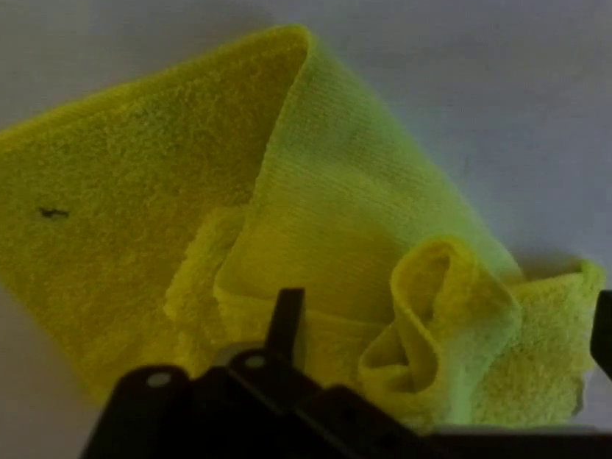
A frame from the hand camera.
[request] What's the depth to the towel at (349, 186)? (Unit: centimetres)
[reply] about 19cm
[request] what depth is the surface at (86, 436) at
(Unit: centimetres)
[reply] about 30cm
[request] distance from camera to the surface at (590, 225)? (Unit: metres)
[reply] about 0.21m
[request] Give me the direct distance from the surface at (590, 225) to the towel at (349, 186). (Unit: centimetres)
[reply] about 10cm
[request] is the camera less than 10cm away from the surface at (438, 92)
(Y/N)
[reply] N
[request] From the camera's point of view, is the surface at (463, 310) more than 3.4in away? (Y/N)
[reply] Y
